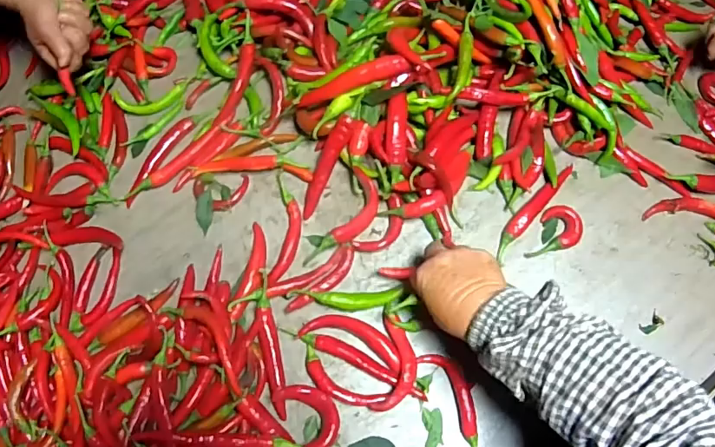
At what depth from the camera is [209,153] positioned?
63.1cm

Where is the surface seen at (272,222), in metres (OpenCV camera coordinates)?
(-0.097, -0.002, 0.617)

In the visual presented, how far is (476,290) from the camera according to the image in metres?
0.456

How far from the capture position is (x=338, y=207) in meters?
0.618

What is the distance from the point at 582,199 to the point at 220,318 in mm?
441

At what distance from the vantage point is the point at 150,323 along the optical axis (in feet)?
1.827

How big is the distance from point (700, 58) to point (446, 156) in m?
0.459

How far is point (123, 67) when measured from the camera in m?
0.673

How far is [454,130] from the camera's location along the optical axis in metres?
0.584

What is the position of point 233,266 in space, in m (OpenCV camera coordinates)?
(-0.144, 0.048, 0.610)

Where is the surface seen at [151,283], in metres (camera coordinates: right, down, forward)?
(-0.243, 0.065, 0.598)

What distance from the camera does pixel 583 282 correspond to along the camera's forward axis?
0.576m

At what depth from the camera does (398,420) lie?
54.2 cm

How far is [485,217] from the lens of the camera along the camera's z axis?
604 millimetres

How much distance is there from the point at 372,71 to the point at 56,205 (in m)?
0.418
